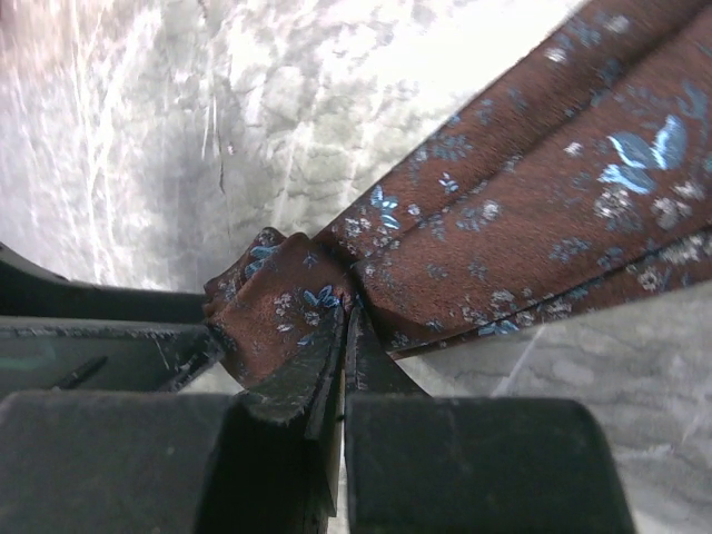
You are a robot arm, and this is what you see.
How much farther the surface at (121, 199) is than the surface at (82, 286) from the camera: 3 inches.
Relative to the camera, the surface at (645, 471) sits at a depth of 4 inches.
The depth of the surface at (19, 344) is 5 inches.
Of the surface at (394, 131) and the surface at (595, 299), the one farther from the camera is the surface at (394, 131).
